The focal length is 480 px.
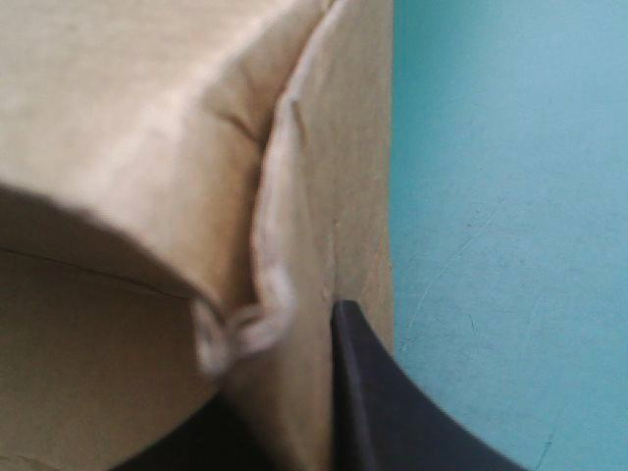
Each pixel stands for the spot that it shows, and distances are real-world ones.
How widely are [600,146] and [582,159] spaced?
0.012 m

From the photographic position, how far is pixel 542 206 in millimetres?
234

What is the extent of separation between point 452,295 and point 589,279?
0.058 meters

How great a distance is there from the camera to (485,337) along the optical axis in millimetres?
209

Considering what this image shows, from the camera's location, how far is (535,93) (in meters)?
0.269

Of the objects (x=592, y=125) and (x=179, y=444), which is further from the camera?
(x=592, y=125)

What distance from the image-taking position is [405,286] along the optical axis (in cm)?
22.7

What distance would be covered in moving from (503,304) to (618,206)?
0.241 feet

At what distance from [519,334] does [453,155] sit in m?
0.098

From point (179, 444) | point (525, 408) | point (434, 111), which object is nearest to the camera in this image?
point (179, 444)

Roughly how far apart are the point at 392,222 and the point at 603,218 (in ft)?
0.315

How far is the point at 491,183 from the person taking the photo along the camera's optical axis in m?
0.246

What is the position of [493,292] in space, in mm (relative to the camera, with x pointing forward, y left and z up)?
(218, -80, -36)

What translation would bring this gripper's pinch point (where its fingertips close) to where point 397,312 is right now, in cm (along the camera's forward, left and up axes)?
(9.9, -3.7, -1.3)

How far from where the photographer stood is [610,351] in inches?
7.74

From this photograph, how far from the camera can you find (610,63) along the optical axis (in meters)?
0.270

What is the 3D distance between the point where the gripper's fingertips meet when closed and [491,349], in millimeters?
114

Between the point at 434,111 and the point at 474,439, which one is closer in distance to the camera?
the point at 474,439

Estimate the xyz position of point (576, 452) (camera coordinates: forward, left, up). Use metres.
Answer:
(0.181, -0.098, -0.089)

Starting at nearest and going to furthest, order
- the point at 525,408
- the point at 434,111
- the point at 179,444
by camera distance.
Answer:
1. the point at 179,444
2. the point at 525,408
3. the point at 434,111

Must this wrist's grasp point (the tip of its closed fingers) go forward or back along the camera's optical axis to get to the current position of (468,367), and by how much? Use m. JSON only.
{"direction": "forward", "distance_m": 0.081}

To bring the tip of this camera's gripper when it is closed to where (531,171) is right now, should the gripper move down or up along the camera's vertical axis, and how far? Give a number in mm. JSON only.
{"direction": "up", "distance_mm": 53}

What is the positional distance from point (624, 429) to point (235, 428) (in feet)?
0.582

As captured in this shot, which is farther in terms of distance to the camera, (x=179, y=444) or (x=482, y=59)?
(x=482, y=59)

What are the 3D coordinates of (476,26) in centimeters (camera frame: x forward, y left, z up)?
(30.3, -10.1, 11.6)

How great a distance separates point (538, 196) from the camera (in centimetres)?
23.8

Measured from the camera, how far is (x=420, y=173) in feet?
0.841
